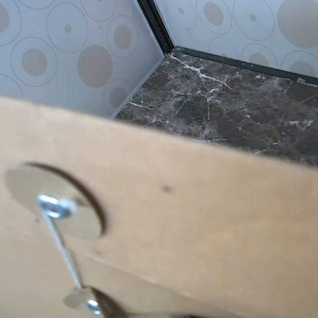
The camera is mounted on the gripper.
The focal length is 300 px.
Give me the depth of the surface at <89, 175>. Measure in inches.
2.5 inches.
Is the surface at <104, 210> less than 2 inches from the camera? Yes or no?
No.
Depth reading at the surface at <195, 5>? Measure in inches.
29.4 inches.
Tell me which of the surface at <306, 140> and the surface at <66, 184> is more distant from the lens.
The surface at <306, 140>.
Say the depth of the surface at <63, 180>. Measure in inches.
2.6 inches.
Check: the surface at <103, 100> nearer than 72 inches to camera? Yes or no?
Yes.
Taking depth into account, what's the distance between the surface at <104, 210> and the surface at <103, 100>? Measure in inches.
33.0 inches.
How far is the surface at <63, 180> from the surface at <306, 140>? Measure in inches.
22.0 inches.
